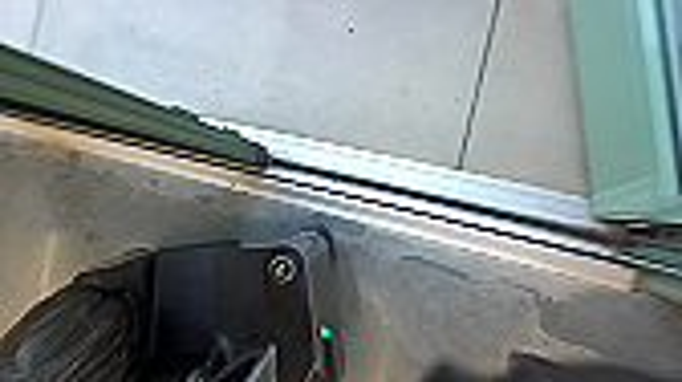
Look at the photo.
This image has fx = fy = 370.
Prompt: If I'm looking through this camera, how far away is pixel (582, 347)?
a) 146.3 cm b) 91.0 cm
Response: b

Prompt: Which is the more faraway one, pixel (103, 107) or pixel (375, 237)?
a) pixel (103, 107) b) pixel (375, 237)
Response: b

Prompt: Which has more distance from the camera: pixel (550, 180) or pixel (278, 140)?
a) pixel (278, 140) b) pixel (550, 180)
Response: a

Prompt: What is the distance between the camera and pixel (558, 99)?
a) 146.1 cm b) 94.8 cm
Response: b

Prompt: So how far away from us is pixel (440, 46) in this picture?
a) 207.6 cm b) 101.6 cm
Response: b

